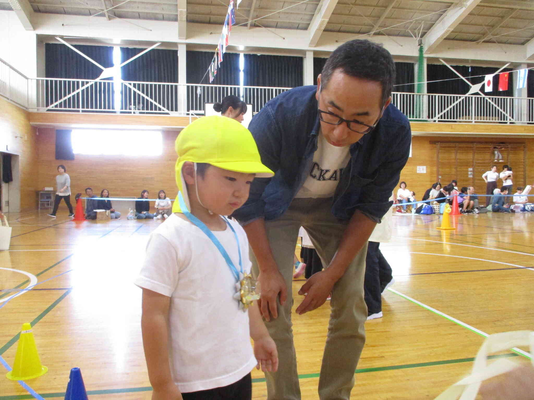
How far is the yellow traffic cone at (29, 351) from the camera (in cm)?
182.1
